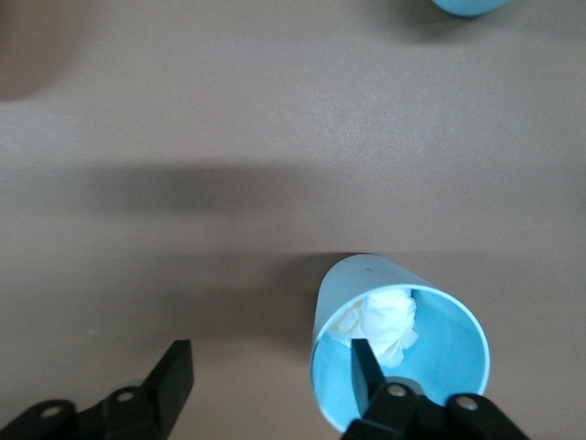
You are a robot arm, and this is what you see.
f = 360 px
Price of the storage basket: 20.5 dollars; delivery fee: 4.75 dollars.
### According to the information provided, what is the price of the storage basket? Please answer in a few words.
20.5 dollars

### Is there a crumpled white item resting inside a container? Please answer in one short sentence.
Yes, a crumpled white item is inside a container.

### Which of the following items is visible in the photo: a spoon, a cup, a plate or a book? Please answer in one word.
Cup

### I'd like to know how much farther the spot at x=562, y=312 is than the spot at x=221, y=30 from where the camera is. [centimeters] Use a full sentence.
Measured from the camera, the spot at x=562, y=312 sits behind the spot at x=221, y=30 by 3.2 centimeters.

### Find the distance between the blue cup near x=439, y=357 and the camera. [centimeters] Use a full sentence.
The distance between the lens and the blue cup near x=439, y=357 is 17.6 centimeters.

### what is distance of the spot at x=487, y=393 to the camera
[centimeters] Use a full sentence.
The spot at x=487, y=393 lies at roughly 23.9 centimeters from the camera.

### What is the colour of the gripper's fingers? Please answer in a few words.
They are black.

